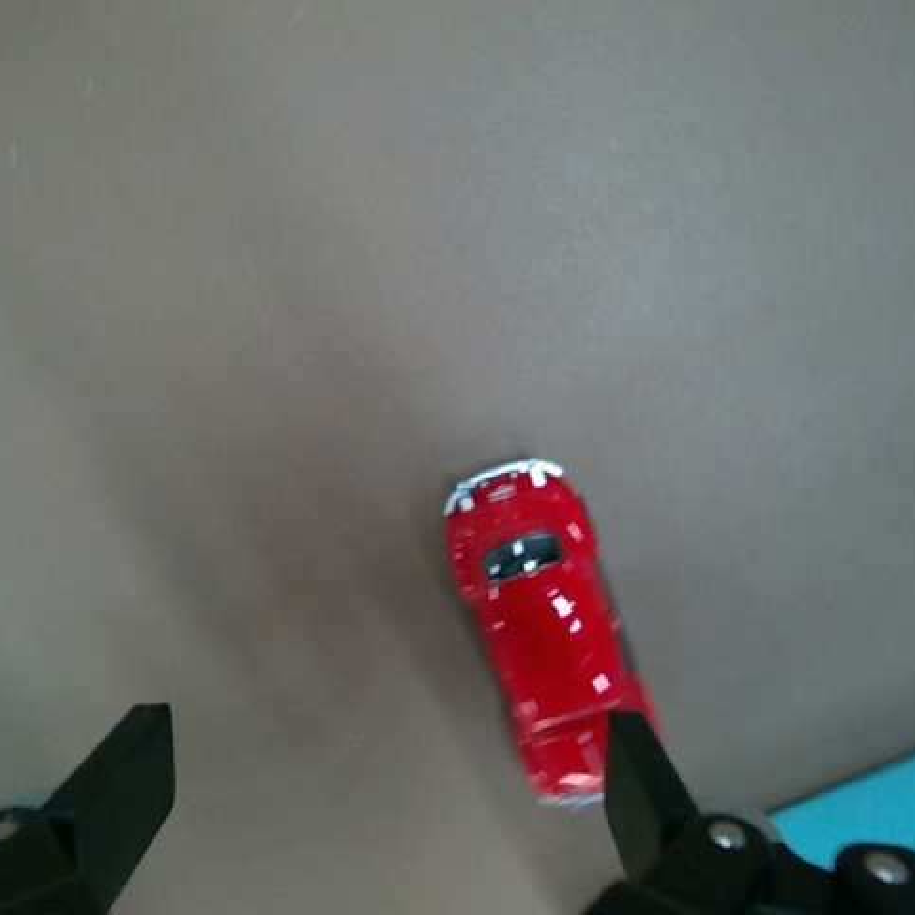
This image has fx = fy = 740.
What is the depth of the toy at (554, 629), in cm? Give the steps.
Actual size ≈ 4.1 cm
Opposite edges: (489, 653), (612, 609)
Size in pixels = √((612 − 489)² + (653 − 609)²) = 131 px
Depth = focal length × actual size / size in pixels = 740 × 4.1 / 131 = 23.2 cm
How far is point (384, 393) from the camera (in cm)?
24.1
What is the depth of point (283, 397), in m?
0.244
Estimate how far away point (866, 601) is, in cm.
24.0
